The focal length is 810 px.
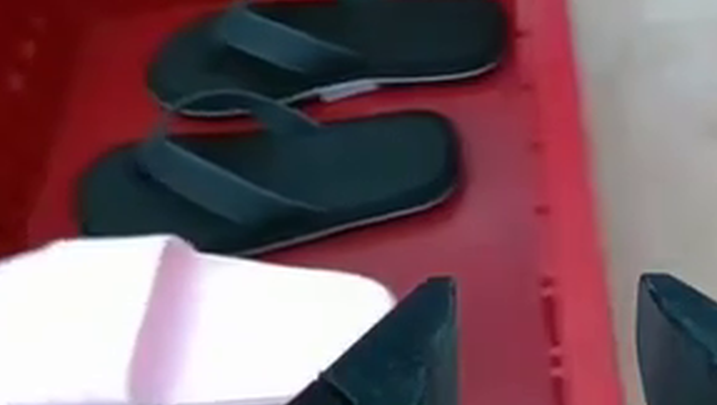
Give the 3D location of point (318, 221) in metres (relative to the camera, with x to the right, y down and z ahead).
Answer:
(-0.026, 0.012, 0.572)

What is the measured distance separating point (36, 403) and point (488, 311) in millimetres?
259

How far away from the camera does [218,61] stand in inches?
26.62

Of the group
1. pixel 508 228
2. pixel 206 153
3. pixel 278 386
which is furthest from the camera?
pixel 206 153

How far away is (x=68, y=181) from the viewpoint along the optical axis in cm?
66.9

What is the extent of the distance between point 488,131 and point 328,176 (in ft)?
0.39

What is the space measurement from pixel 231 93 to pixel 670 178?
0.34 m

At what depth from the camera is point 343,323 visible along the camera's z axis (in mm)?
468

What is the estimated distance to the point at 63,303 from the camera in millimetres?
474

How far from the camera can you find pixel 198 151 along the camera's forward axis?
632mm

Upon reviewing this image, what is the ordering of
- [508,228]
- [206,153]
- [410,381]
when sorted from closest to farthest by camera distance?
[410,381], [508,228], [206,153]

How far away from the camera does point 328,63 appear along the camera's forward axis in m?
0.63

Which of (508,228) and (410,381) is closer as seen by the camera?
(410,381)

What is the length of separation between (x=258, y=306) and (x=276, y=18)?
0.945 ft

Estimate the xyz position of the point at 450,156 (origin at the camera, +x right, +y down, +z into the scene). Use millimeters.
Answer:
(66, -32, 562)

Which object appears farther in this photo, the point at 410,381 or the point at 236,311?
the point at 236,311

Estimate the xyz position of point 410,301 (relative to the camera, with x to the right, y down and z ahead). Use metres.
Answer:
(0.006, 0.011, 0.095)

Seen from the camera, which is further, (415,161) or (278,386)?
(415,161)

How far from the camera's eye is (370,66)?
629 millimetres

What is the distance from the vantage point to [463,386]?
19.41 inches

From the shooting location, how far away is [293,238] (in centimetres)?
57.7

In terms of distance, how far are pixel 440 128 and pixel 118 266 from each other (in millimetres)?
232

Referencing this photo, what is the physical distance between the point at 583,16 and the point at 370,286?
0.29 meters
